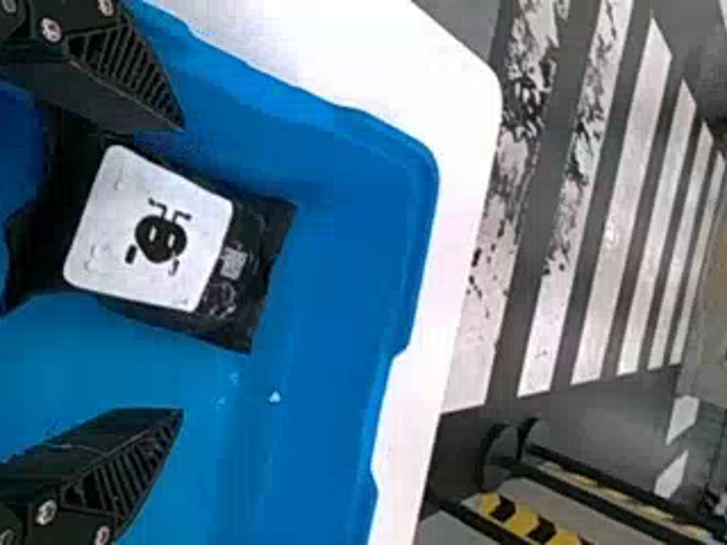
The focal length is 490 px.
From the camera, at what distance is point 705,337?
5.722 m

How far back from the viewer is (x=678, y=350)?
5216mm

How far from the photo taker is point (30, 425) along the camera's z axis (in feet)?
0.745

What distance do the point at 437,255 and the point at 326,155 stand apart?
0.191 metres

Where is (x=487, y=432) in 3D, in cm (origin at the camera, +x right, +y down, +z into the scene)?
(57.2, 74.2, 227.4)

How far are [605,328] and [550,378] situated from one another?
0.822 meters

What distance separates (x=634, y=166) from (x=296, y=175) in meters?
3.376

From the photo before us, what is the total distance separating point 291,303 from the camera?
320 millimetres

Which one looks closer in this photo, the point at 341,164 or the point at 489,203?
the point at 341,164

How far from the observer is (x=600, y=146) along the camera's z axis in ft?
8.637

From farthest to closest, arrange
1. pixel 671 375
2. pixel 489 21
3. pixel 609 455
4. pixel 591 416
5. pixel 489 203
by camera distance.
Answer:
pixel 671 375 > pixel 609 455 > pixel 591 416 > pixel 489 203 > pixel 489 21

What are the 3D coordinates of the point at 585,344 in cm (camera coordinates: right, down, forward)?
(136.6, 44.3, 302.9)

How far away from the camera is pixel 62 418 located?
237 mm

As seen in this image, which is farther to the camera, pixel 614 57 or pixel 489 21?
pixel 614 57

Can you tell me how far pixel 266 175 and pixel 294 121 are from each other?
6.9cm

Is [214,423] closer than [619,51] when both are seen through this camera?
Yes

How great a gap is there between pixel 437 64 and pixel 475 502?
2.309m

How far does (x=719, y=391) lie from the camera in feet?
18.380

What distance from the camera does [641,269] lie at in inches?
143.22

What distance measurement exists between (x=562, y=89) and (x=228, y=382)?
7.566 ft

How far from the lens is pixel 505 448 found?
2.362 metres

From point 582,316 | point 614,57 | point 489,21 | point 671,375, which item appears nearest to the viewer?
point 489,21

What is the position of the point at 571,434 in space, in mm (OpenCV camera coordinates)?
(1334, 1045, 3150)
